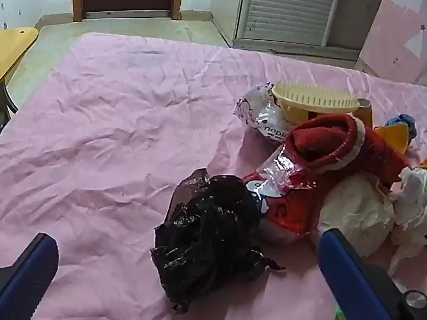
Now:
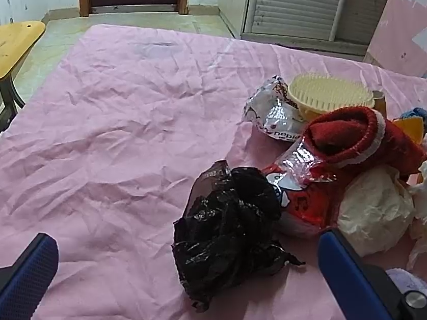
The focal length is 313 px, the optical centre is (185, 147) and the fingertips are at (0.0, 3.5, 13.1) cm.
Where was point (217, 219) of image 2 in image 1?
[196, 226]
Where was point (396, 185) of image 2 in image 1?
[376, 192]
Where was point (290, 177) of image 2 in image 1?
[270, 184]
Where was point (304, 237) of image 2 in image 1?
[283, 243]
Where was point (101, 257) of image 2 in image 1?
[87, 261]
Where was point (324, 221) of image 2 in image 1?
[303, 227]
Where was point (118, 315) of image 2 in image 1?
[102, 316]
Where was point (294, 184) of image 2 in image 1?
[273, 192]
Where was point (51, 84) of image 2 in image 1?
[41, 93]
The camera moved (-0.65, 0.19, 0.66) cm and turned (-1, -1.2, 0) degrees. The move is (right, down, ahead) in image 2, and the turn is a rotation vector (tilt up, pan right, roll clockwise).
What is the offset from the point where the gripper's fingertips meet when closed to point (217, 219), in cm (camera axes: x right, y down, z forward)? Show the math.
Match in image 1: (196, 226)
Lens distortion: too large to triangulate
Depth by eye ≈ 14.2 cm
Right of the camera = (x − centre x) × depth ÷ focal length = (217 − 185) × 14.2 ÷ 313 = 1.5 cm
Down from the camera = (y − centre y) × depth ÷ focal length = (219 − 147) × 14.2 ÷ 313 = 3.3 cm
Offset = (right, down, depth) − fingertips = (1.5, 3.3, 14.2) − (0.0, 3.5, 13.1) = (1.5, -0.2, 1.1) cm
If I closed now, would that point be between the fingertips? maybe
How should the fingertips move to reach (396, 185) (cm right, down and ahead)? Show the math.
Match in image 1: (376, 192)
Lens distortion: too large to triangulate
Depth by eye ≈ 15.8 cm
Right of the camera ≈ 12.8 cm
Down from the camera ≈ 2.3 cm
Offset = (right, down, depth) − fingertips = (12.8, 2.3, 15.8) − (0.0, 3.5, 13.1) = (12.8, -1.2, 2.7) cm
If I closed now, would that point be between the fingertips? no
